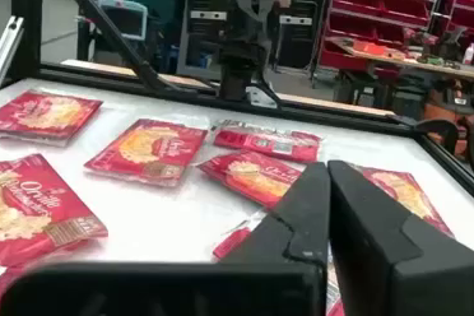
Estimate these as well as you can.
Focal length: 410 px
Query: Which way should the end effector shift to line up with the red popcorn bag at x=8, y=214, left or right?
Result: left
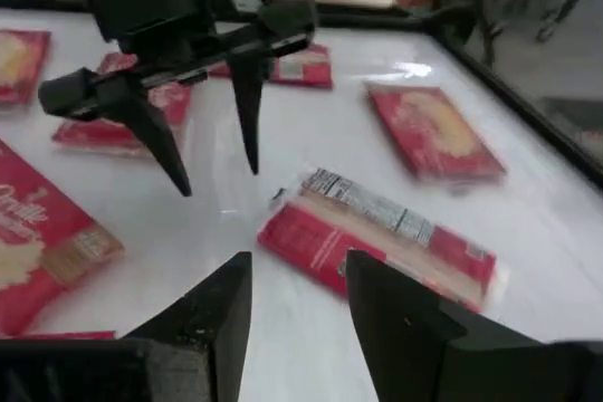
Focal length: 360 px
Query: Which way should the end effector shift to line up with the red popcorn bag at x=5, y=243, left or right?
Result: left
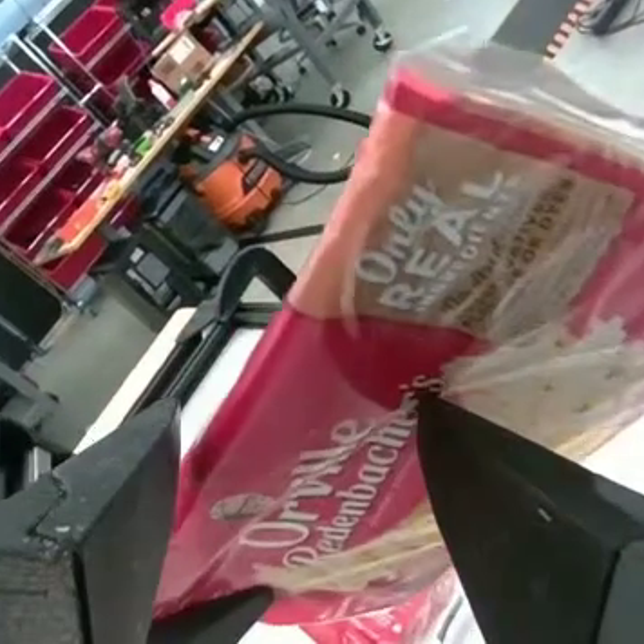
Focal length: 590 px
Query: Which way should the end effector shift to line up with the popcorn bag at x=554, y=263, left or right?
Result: right
